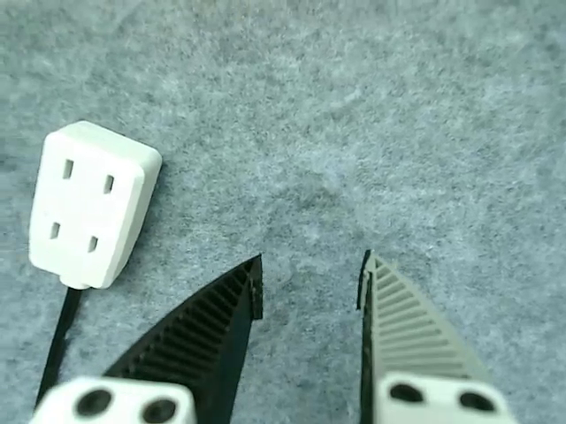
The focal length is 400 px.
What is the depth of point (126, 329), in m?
0.161
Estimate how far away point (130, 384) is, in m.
0.075
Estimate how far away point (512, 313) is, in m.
0.160
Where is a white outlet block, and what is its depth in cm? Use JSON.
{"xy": [87, 203], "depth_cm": 12.2}
